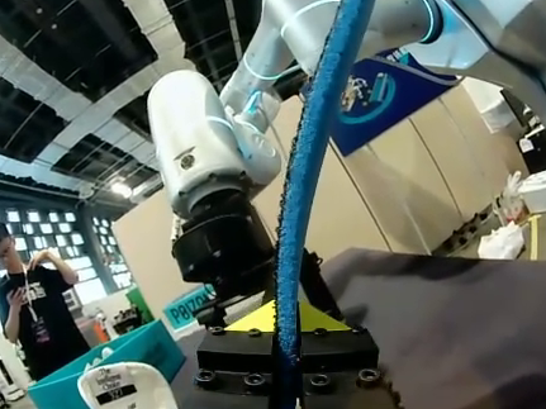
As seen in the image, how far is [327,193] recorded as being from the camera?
215.1 centimetres

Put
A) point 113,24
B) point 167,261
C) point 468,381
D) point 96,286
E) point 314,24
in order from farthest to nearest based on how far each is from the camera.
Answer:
1. point 96,286
2. point 113,24
3. point 167,261
4. point 314,24
5. point 468,381

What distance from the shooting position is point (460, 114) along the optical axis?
2.041 m

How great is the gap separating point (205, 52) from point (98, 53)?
2.375 m

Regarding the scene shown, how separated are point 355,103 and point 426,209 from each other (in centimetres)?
115.1

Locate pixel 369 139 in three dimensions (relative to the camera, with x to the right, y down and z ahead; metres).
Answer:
(0.687, -0.464, 1.796)

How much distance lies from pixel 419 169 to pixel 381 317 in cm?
214.9

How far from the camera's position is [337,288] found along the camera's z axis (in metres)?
0.630

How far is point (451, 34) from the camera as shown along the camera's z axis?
0.347 meters

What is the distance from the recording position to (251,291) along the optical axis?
0.246 meters

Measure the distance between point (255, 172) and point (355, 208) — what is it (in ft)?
6.206

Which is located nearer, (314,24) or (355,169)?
(314,24)

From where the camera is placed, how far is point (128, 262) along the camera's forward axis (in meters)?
2.409

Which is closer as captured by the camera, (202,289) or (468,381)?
(468,381)

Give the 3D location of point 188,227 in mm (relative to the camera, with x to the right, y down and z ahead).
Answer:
(-81, 22, 246)

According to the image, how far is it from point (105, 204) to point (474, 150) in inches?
323.83

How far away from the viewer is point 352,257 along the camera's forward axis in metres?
0.822

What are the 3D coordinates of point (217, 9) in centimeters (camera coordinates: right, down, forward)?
(-115.4, -379.1, 413.9)

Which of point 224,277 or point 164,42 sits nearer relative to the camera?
point 224,277

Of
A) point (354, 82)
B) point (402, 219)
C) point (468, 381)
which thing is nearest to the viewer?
point (468, 381)

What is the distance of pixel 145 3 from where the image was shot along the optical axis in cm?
303.7

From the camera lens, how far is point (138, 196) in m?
6.738

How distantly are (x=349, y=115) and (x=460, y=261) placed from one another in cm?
166.6
